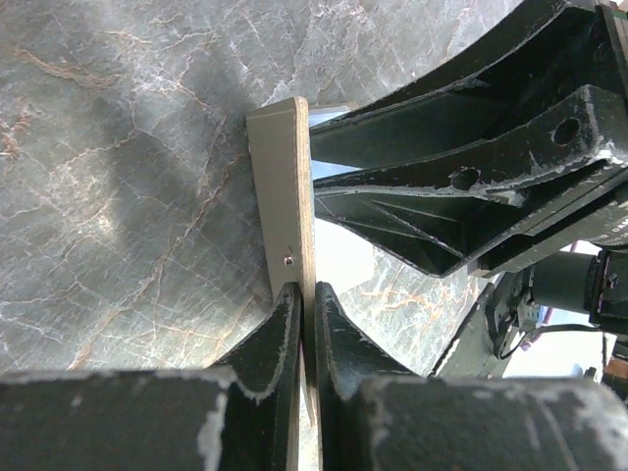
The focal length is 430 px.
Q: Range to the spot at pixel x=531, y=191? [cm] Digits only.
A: 13.8
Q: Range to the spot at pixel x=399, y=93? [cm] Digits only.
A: 17.5
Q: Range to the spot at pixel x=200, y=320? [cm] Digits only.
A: 18.5
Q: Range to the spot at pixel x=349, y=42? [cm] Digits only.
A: 23.3
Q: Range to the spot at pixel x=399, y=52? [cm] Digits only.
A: 26.7
